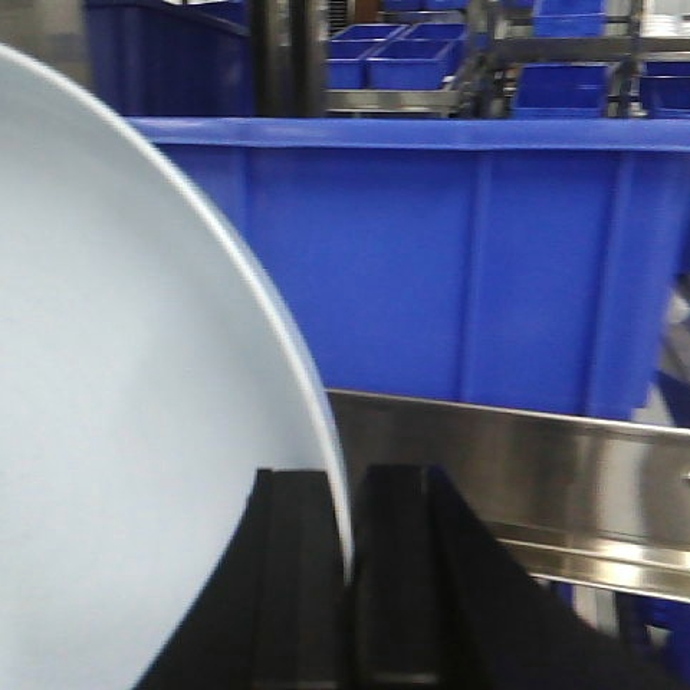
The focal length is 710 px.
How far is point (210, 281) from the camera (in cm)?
12.6
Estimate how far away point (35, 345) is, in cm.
14.2
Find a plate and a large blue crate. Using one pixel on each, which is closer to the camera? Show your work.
Plate: pixel (99, 367), depth ~ 14.0 cm
Large blue crate: pixel (473, 262), depth ~ 36.2 cm
Depths: 14.0 < 36.2
Answer: plate
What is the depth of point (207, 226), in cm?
11.8
